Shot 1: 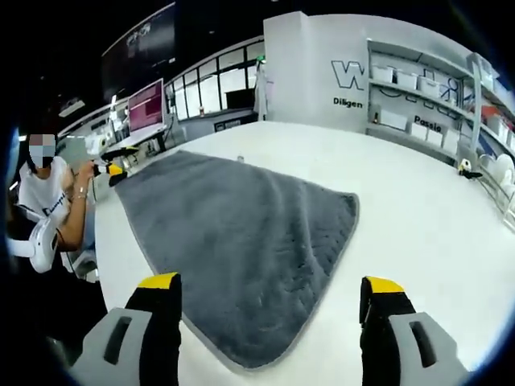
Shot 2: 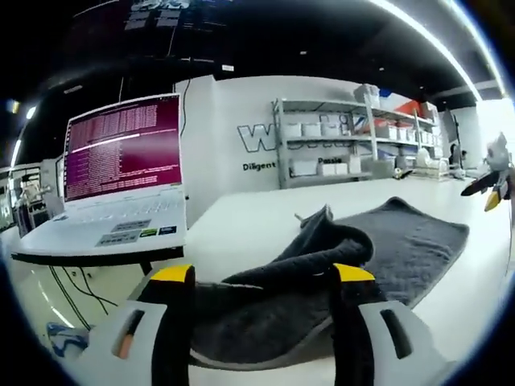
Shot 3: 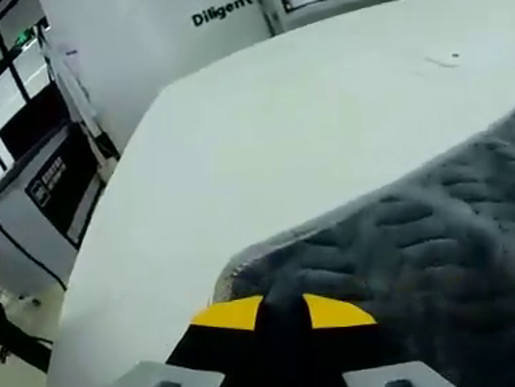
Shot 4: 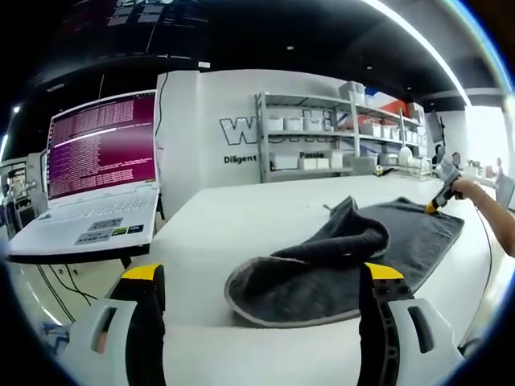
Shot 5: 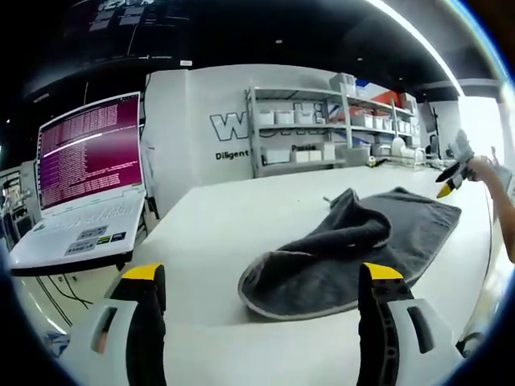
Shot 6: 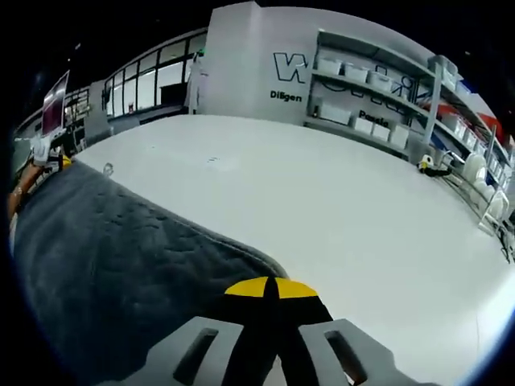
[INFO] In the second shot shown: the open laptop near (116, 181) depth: 268 millimeters.
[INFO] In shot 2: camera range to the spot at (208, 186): 2590 millimeters.
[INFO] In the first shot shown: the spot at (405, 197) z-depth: 298 millimeters.
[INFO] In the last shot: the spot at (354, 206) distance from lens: 218 millimeters.
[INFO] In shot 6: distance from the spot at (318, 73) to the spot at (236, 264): 1963 millimeters.
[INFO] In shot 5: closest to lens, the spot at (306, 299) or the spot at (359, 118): The spot at (306, 299).
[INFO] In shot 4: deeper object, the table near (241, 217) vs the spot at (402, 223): The table near (241, 217).
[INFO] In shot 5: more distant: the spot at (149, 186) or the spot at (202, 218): The spot at (149, 186).
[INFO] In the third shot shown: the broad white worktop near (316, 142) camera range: 223 millimeters.
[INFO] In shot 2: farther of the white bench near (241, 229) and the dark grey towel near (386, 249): The white bench.
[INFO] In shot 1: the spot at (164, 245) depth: 226 millimeters.
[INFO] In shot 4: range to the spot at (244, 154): 2733 millimeters.
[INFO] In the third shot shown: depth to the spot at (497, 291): 77 millimeters.
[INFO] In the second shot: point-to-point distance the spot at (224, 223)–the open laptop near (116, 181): 349 millimeters.
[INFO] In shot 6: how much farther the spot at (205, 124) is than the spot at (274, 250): 463 millimeters.
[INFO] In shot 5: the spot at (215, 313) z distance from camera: 169 millimeters.
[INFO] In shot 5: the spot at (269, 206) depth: 551 millimeters.
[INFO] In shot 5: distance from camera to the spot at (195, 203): 679 millimeters.
